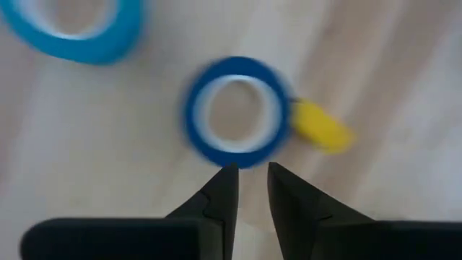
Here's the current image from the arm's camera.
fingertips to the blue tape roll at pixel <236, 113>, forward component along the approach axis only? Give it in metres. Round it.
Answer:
0.05
